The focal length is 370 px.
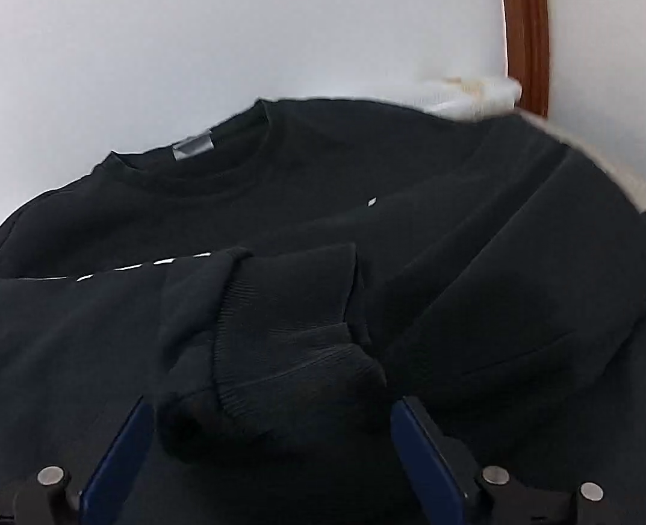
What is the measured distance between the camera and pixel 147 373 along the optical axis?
0.562 ft

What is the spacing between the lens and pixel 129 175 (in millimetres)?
290

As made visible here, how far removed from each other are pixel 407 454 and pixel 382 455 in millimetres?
43

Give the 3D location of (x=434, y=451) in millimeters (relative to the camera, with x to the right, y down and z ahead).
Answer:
(28, 44, 78)

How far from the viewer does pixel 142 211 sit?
0.911 ft

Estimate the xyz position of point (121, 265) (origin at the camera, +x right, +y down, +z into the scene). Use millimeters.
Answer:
(-148, 0, 244)

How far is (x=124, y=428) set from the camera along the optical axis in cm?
7.4

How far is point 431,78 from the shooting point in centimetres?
44.1

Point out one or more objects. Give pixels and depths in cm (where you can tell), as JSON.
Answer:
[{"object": "ribbed sleeve cuff", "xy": [278, 341]}, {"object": "white wall", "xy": [157, 5], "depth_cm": 25.7}, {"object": "black sweatshirt", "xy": [309, 220], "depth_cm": 25.4}]

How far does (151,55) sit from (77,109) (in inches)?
3.42

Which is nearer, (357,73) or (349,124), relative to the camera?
(349,124)

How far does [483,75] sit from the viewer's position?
475 millimetres

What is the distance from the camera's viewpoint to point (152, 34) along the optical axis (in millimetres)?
271

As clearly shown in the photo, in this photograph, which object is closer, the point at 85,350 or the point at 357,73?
the point at 85,350

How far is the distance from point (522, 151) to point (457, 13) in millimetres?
297

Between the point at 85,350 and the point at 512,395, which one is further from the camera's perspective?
the point at 85,350

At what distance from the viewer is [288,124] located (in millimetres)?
328

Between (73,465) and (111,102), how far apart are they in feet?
1.096
